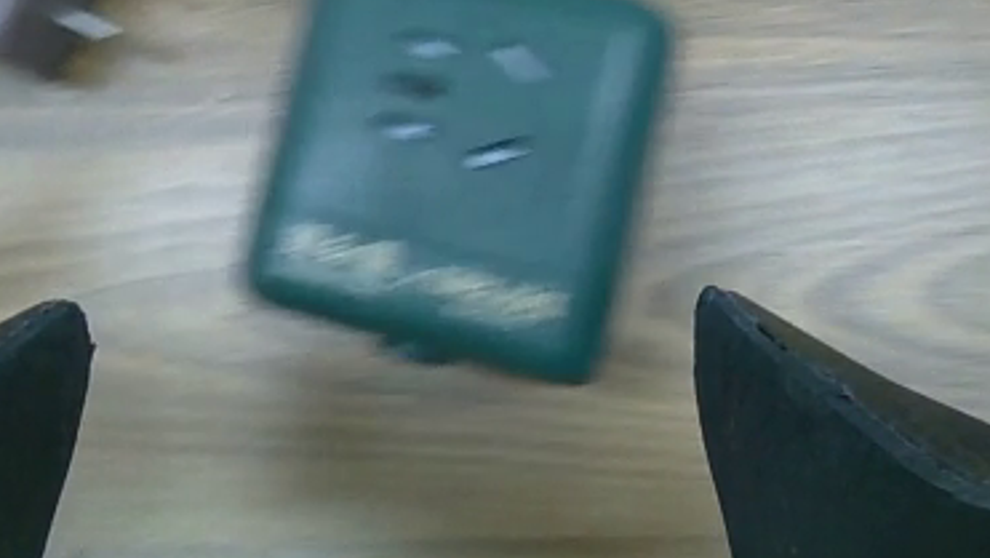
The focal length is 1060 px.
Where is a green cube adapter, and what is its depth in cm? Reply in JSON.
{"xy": [460, 164], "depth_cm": 14.9}
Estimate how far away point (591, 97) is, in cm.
14.8
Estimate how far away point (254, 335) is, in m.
0.209
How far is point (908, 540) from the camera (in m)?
0.084
